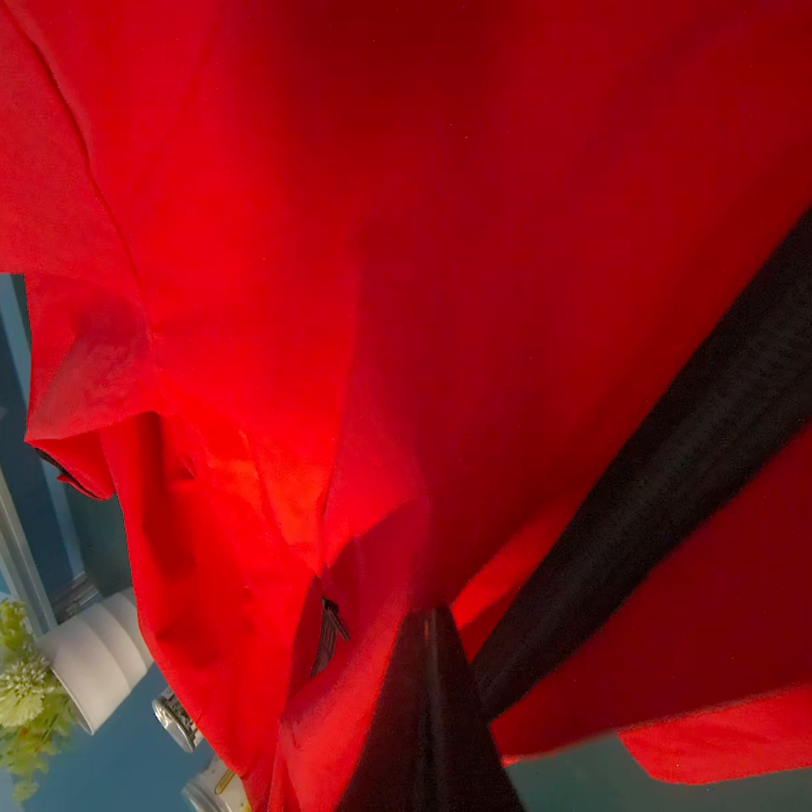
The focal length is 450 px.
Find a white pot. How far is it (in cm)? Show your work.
Position in the image: (95, 649)
Opposite edges: (81, 611), (129, 692)
Span in the image = sqrt((129 - 81)^2 + (692 - 611)^2) = 94 px
True span: about 11.3 cm
Distance = focal length * true span / span in the image = 450 * 11.3 / 94 = 54.1 cm
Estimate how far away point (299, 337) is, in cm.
12.7
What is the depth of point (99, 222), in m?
0.147
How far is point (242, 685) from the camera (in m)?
0.310
